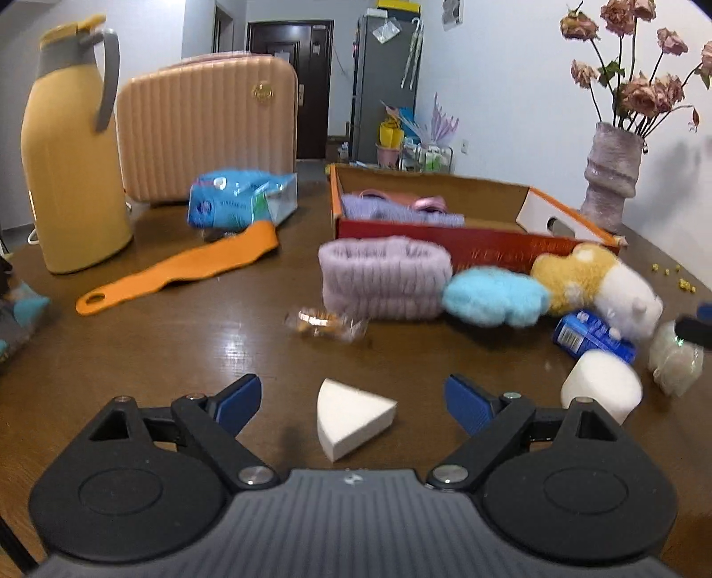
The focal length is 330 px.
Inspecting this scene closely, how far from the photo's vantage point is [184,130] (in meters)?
0.417

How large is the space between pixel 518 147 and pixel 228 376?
4.894ft

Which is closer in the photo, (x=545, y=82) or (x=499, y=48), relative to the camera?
(x=545, y=82)

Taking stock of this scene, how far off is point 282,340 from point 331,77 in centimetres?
470.5

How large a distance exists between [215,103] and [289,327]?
38.2 centimetres

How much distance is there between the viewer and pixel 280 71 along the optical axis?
1.306 feet

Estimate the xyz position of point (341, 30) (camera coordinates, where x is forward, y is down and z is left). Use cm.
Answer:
(343.3, -360.1, 18.0)

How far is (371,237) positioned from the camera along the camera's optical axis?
26.8 centimetres

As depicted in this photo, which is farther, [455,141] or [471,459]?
[455,141]

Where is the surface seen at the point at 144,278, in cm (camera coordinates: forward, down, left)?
(29.4, -1.9, 21.7)

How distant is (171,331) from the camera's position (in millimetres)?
236

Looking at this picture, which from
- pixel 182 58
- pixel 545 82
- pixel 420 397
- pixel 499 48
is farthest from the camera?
pixel 182 58

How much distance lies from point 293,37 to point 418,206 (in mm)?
4662

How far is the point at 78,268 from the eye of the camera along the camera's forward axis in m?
0.301

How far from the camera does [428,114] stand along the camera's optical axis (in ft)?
7.566

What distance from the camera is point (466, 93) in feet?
5.422

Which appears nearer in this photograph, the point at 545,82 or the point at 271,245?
the point at 271,245

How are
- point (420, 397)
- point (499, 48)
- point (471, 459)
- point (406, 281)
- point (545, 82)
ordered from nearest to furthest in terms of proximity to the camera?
point (471, 459), point (420, 397), point (406, 281), point (545, 82), point (499, 48)

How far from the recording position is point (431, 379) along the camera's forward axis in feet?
0.712

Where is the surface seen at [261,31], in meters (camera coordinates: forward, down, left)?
(3.316, -3.606, 1.268)

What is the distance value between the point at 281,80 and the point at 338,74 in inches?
171.32

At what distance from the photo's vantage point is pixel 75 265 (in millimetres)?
298

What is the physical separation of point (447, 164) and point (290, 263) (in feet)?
6.307
